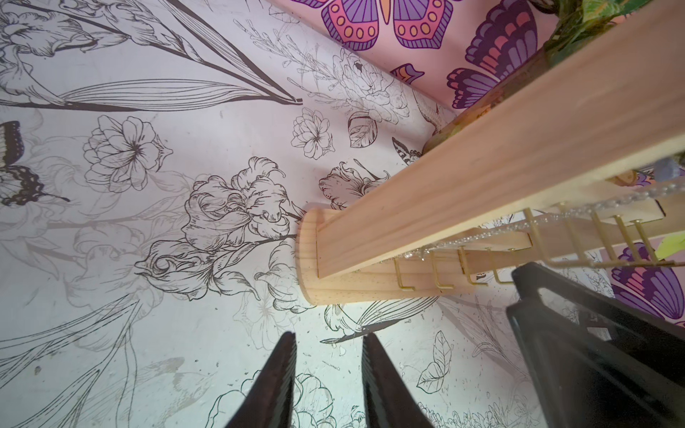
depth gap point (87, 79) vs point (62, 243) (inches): 1.4
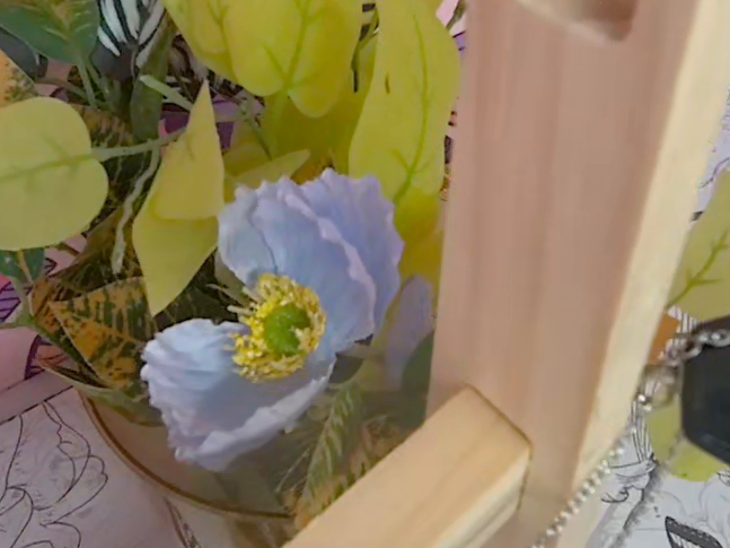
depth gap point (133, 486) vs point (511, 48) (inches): 12.8
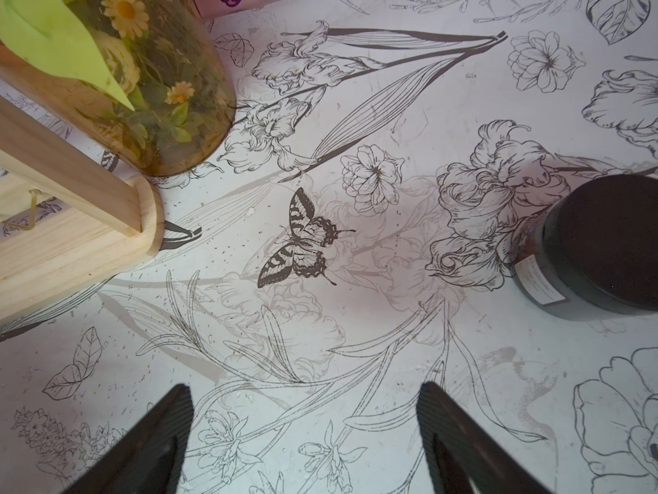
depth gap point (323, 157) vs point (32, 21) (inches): 6.5
